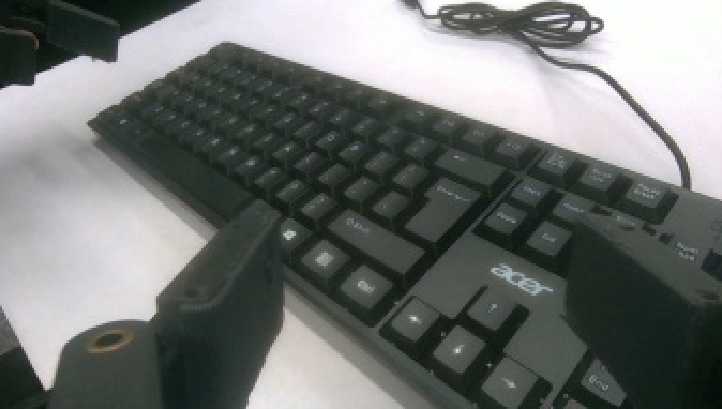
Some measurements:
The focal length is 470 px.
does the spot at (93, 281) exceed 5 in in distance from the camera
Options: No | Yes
Yes
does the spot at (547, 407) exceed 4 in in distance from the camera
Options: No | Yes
Yes
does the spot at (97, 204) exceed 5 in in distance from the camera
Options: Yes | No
Yes
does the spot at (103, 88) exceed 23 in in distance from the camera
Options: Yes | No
No
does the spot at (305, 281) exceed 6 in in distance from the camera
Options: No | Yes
Yes
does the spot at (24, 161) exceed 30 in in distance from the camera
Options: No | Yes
No
